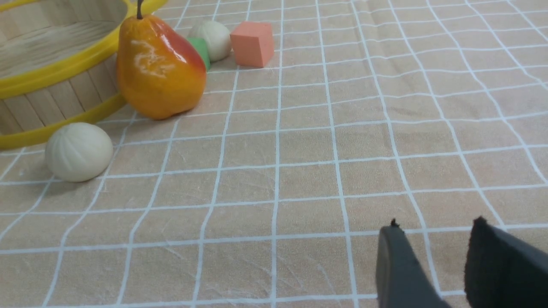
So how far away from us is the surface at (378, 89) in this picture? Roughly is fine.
about 36 cm

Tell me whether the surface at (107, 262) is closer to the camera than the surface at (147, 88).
yep

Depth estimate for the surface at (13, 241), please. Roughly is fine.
about 28 cm

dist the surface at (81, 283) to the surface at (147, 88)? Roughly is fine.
about 17 cm

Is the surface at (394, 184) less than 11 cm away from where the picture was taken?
nope

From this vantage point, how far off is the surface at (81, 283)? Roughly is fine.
about 25 cm

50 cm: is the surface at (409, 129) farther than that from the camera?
nope

